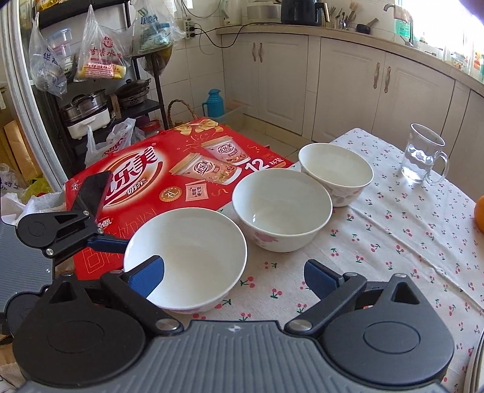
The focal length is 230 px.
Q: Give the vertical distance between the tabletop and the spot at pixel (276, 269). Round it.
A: ~0.00 m
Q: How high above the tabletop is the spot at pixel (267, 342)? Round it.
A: ~0.16 m
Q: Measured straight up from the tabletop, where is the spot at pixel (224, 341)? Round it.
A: ~0.16 m
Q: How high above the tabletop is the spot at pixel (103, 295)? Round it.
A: ~0.14 m
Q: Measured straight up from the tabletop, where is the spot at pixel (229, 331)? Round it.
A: ~0.15 m
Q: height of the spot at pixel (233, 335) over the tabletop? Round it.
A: ~0.16 m
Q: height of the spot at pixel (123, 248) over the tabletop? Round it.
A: ~0.05 m
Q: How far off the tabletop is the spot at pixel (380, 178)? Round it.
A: ~0.00 m
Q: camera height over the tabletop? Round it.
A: ~0.22 m
